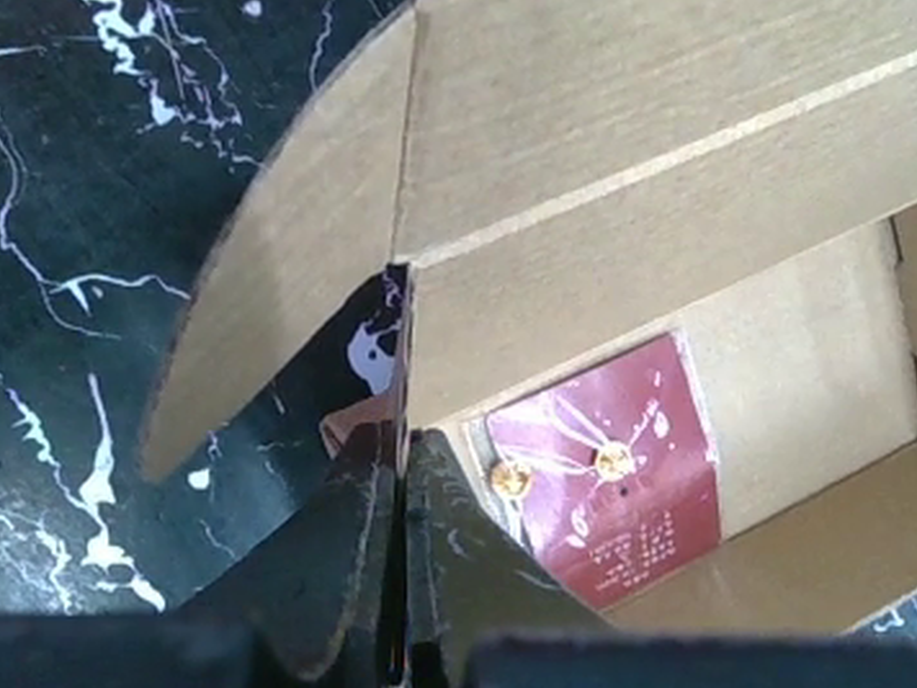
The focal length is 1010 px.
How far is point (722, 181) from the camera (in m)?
0.150
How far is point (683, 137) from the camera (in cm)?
12.7
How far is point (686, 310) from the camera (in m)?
0.281
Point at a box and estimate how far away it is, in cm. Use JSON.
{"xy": [712, 119], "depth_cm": 12.6}
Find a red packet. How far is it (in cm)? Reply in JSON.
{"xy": [604, 532], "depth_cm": 28.0}
